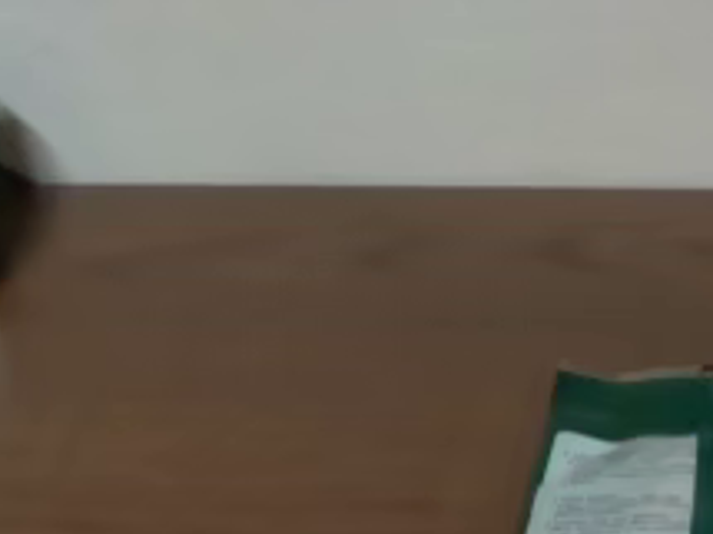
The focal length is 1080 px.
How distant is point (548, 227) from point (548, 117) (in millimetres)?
66

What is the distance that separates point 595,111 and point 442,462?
0.897 feet

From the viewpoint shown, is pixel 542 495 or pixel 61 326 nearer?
pixel 542 495

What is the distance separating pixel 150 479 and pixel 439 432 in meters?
0.111

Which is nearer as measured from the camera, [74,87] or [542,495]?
[542,495]

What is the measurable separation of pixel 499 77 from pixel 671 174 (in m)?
0.113

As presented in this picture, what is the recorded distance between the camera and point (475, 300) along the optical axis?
1.655ft

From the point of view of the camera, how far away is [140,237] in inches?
22.16

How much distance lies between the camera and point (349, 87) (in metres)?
0.596

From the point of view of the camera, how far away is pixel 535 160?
61.3 cm

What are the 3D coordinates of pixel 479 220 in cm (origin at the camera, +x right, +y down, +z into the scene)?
(6.5, -2.4, 58.3)

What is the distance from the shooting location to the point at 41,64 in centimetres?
59.4

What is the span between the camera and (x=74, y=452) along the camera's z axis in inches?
15.68

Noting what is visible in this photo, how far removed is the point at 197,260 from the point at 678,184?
0.901 ft

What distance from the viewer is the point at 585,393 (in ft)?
1.317

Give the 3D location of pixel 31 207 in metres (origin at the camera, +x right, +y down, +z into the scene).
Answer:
(-0.182, -0.033, 0.597)

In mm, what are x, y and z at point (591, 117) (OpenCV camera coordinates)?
(128, -81, 600)

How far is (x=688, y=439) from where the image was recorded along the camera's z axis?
35.8cm

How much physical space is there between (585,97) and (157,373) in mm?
287

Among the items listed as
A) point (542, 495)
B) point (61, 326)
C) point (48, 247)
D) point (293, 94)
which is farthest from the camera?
point (293, 94)

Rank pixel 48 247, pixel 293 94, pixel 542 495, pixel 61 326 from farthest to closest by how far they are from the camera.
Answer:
pixel 293 94 → pixel 48 247 → pixel 61 326 → pixel 542 495

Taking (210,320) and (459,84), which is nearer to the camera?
(210,320)

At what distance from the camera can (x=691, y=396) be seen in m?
0.384
